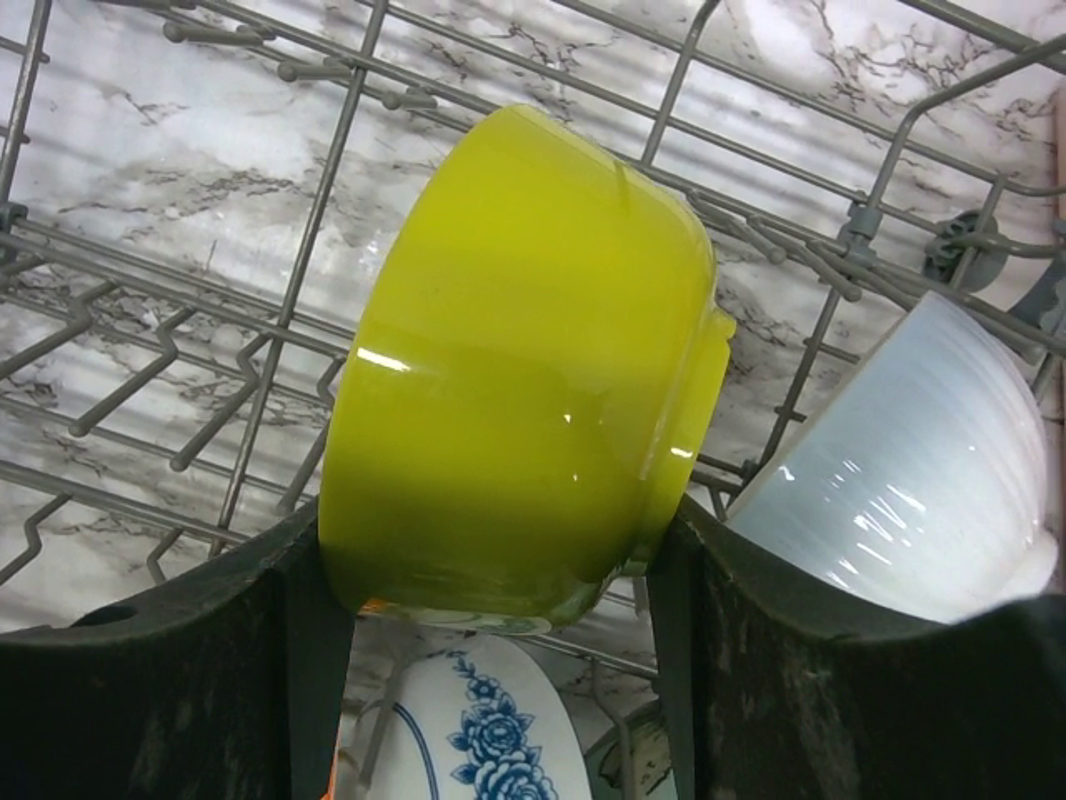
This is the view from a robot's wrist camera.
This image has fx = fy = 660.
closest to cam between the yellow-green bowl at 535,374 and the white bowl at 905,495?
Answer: Should be the yellow-green bowl.
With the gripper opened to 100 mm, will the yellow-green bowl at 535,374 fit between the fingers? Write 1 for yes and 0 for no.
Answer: 1
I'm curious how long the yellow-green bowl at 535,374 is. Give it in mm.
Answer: close to 86 mm
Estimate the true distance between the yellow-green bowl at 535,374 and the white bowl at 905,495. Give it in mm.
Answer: About 93 mm apart.
